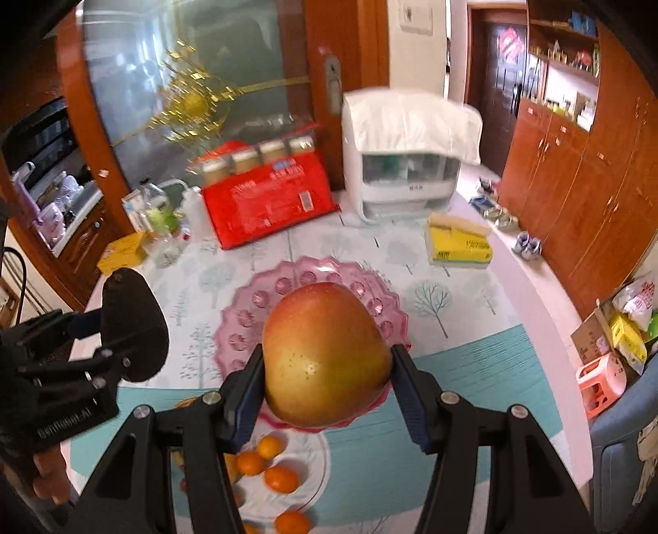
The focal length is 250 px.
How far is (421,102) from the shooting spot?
376mm

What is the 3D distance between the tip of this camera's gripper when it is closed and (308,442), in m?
0.250

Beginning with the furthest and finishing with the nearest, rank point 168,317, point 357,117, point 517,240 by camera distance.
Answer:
point 517,240 > point 168,317 > point 357,117

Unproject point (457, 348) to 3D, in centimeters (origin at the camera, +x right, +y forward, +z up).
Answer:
(21.1, 36.5, -10.9)

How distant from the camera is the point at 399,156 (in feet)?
1.460

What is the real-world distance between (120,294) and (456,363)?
1.393 feet

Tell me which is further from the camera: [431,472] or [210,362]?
[210,362]

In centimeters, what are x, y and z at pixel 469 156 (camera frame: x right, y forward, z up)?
(29.7, 42.3, 26.9)

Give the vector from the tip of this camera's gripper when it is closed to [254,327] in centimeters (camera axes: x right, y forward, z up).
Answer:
(-12.0, 25.4, -3.5)

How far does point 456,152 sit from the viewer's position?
1.345ft

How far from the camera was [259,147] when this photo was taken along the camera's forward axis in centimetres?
48.0

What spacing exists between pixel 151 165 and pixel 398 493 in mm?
926

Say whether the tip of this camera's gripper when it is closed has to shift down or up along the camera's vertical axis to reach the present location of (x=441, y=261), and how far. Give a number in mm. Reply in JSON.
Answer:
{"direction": "up", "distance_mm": 80}

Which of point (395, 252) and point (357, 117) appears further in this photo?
point (395, 252)

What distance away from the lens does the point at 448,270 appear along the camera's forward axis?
46.9cm

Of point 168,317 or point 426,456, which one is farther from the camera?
point 168,317

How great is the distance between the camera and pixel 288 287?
0.421 meters

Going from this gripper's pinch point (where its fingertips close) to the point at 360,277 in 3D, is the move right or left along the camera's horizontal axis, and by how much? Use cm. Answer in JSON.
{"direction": "right", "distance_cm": 4.8}

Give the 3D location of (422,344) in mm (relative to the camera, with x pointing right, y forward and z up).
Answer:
(150, 378, -99)

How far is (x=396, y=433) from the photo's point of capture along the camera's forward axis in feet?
0.965

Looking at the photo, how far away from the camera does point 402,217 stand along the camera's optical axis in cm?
57.3

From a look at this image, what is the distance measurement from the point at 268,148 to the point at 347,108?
19.6 centimetres

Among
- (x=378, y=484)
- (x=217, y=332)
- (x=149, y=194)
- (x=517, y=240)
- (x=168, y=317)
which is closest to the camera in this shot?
(x=378, y=484)

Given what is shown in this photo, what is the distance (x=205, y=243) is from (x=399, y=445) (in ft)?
1.981

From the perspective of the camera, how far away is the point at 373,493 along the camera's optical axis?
0.241 m

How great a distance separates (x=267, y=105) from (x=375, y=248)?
45.6cm
